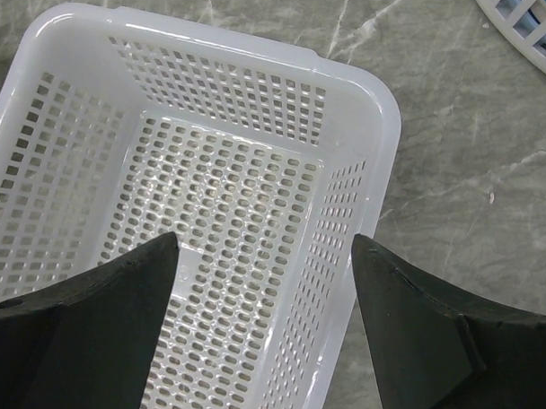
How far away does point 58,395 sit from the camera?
73 mm

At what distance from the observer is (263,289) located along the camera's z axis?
1.009 ft

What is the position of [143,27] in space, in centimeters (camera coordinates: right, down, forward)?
(-8.6, -11.8, 23.1)

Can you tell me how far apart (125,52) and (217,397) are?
289 millimetres

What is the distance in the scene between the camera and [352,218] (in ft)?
0.703

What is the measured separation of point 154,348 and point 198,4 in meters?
0.333

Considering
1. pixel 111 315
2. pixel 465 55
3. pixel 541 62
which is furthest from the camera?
pixel 465 55

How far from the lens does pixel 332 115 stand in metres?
0.243

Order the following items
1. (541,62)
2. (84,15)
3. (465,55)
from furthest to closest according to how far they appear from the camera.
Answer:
(465,55) > (541,62) > (84,15)

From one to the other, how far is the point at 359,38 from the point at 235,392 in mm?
334

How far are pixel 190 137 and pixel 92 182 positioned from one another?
98 millimetres

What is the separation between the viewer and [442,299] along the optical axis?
0.080 m

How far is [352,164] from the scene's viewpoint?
244 mm

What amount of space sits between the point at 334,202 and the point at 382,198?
0.213 ft

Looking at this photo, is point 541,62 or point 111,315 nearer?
point 111,315

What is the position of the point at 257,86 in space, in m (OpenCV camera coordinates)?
(-0.011, -0.083, 0.247)

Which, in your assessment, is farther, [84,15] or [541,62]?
[541,62]

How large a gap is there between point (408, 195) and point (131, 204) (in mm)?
252

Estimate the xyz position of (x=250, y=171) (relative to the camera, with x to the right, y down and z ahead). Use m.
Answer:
(-0.020, -0.030, 0.321)

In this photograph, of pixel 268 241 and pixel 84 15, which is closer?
pixel 84 15

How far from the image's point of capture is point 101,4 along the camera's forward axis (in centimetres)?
35.8

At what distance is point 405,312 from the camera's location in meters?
0.087

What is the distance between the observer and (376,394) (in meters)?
0.293
